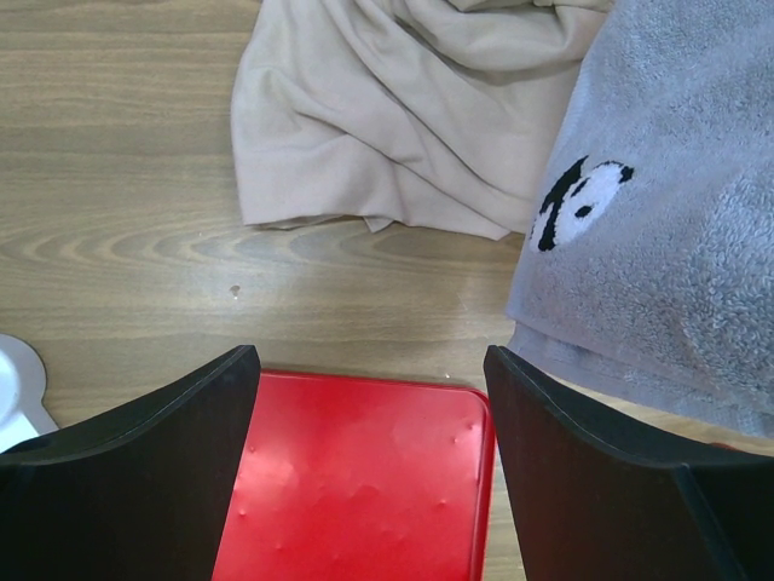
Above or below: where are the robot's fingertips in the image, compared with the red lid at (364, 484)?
above
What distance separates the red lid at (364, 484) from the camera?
323 mm
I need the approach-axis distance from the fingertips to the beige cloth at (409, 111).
206 mm
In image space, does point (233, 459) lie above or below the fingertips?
below
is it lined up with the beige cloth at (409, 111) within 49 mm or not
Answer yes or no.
yes
